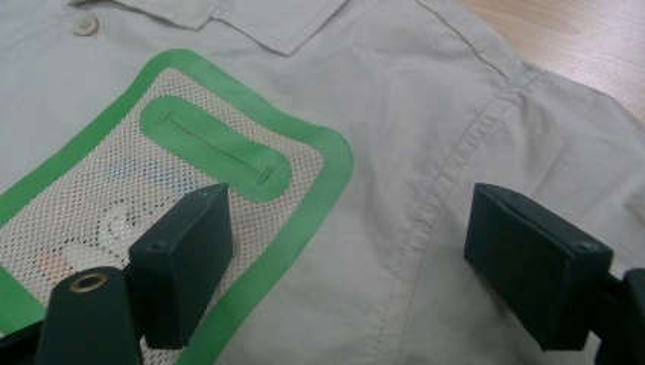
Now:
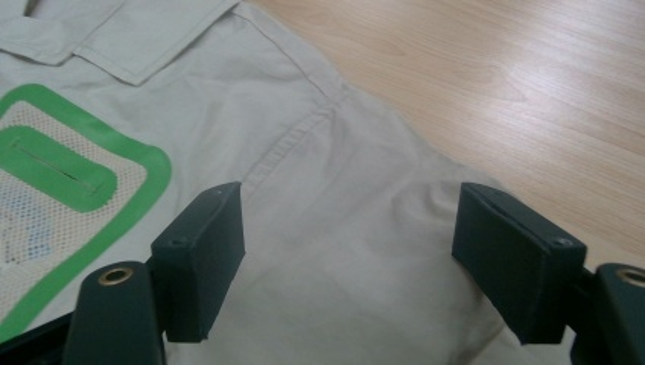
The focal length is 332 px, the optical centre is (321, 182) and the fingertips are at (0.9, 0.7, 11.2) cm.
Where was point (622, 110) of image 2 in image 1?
out of view
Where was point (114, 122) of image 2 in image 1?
[271, 97]
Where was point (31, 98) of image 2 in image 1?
[180, 65]
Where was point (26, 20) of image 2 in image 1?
out of view
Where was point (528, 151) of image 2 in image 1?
out of view
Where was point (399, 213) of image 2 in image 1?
[636, 223]
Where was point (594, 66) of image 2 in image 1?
out of view
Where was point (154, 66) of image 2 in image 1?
[302, 34]
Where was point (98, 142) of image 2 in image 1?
[257, 118]
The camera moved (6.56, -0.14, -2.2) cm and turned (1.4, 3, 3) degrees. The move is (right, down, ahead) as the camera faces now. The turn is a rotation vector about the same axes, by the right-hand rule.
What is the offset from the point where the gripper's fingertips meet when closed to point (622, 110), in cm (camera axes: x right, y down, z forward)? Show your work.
In image 1: out of view, so can't triangulate
Depth by eye ≈ 16.5 cm
Right of the camera = (x − centre x) × depth ÷ focal length = (622 − 321) × 16.5 ÷ 332 = 15.0 cm
Down from the camera = (y − centre y) × depth ÷ focal length = (110 − 182) × 16.5 ÷ 332 = -3.6 cm
Offset = (right, down, depth) − fingertips = (15.0, -3.6, 16.5) − (0.9, 0.7, 11.2) = (14.1, -4.3, 5.3) cm
Would closing now pinch that exact spot? no
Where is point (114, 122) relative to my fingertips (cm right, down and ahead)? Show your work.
In image 1: (271, 97)
Lens distortion: small
Corrected for the turn = (271, 97) rotated by (-1.4, -3, -3) degrees = (249, 108)
Shift in x = 249 − 114 = 135 px
Pixels from centre = 249 − 321 = -72 px
Depth = (focal length × move right − pixels from centre × move ahead) ÷ shift = (332 × 6.56 − (-72) × (-2.2)) ÷ 135 = (2177.92 − 158.4) ÷ 135 = 2019.52 ÷ 135 = 15.0 cm
Right of the camera = (x − centre x) × depth ÷ focal length = (114 − 321) × 15.0 ÷ 332 = -9.4 cm
Down from the camera = (y − centre y) × depth ÷ focal length = (122 − 182) × 15.0 ÷ 332 = -2.7 cm
Offset = (right, down, depth) − fingertips = (-9.4, -2.7, 15.0) − (0.9, 0.7, 11.2) = (-10.3, -3.4, 3.8) cm
Would closing now pinch that exact spot? no
